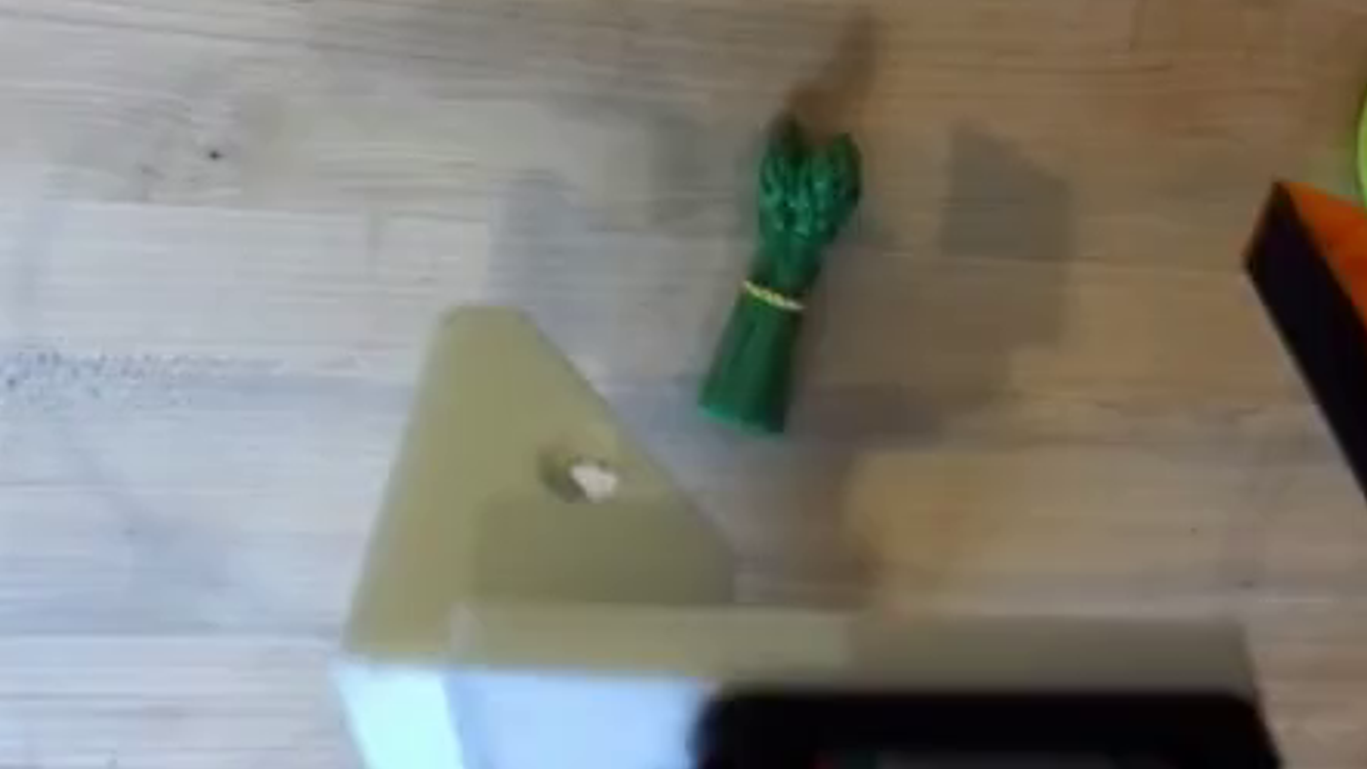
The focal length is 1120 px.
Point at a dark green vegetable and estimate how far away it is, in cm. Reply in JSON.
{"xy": [782, 276], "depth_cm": 35.2}
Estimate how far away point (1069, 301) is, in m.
0.387
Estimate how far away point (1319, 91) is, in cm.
39.9
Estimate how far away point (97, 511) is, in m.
0.345
